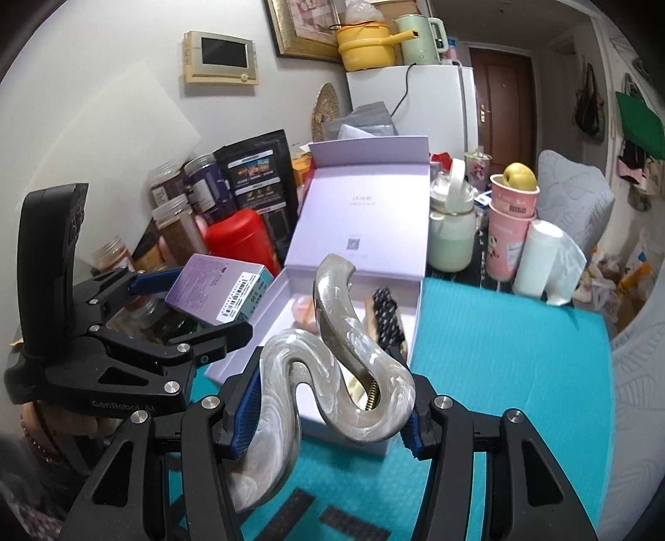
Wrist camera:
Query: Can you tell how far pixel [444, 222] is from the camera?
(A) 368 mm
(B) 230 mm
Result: A
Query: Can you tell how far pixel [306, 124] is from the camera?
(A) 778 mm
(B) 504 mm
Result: A
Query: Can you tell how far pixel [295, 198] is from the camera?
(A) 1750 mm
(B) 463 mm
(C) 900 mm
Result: B
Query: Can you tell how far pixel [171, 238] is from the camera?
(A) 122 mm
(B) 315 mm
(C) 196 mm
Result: B
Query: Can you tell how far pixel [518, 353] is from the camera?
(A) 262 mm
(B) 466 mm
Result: A
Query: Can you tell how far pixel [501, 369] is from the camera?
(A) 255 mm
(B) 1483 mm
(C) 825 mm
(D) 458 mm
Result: A
